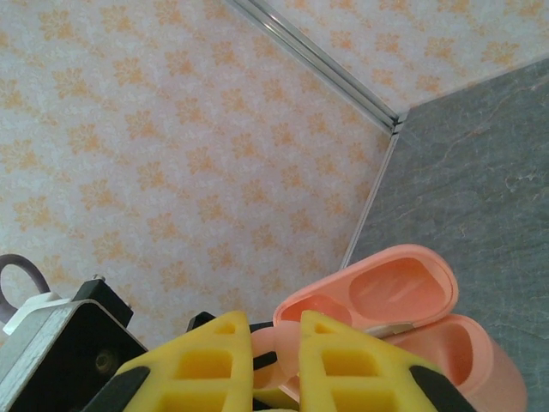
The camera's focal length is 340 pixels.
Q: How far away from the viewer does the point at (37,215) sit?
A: Approximately 0.530 m
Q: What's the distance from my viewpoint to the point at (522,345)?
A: Approximately 0.357 m
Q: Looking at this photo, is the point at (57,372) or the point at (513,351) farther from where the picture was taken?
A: The point at (513,351)
